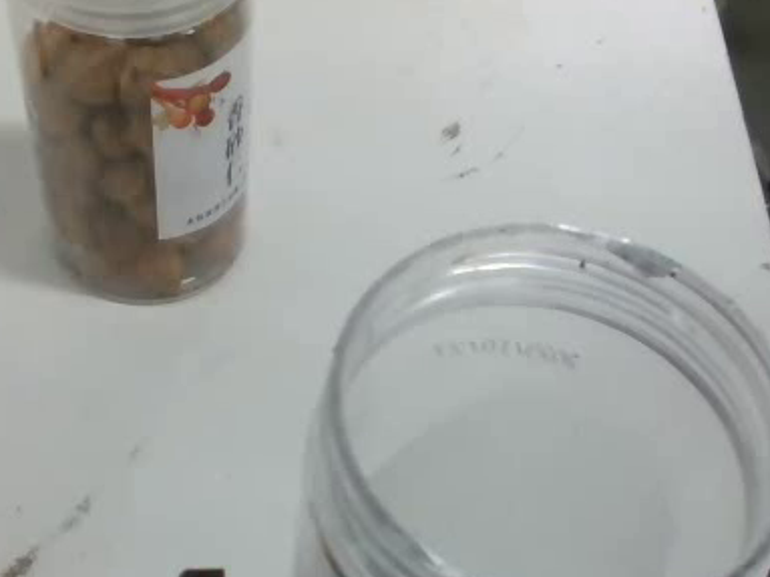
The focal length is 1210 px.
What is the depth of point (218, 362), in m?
0.371
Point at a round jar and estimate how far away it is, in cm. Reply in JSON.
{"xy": [137, 71], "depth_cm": 30.3}
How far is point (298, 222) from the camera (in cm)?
40.0
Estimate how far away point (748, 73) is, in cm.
122.8
